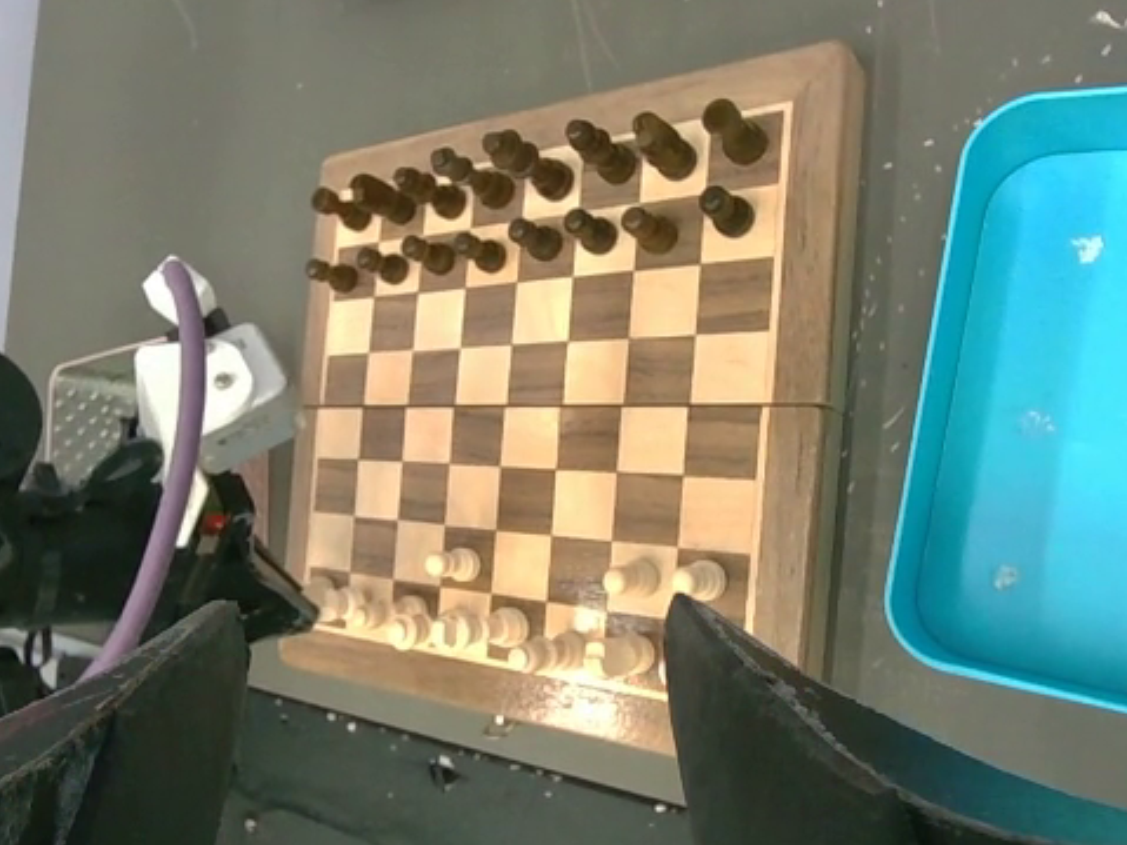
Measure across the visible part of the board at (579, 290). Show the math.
Actual size ≈ 24.4 cm
Endpoints: (554, 632), (594, 94)
Size in the image = √((594 - 554)² + (632 - 94)²) = 539 px
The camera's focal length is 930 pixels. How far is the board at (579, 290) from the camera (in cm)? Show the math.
Distance from the camera = focal length · actual size / size in the image = 930 · 24.4 / 539 = 42.1 cm
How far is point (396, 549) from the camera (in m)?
0.47
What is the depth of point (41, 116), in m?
0.77
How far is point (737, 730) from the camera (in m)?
0.11
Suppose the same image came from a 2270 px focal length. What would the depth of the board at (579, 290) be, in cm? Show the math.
Distance from the camera = focal length · actual size / size in the image = 2270 · 24.4 / 539 = 102.8 cm
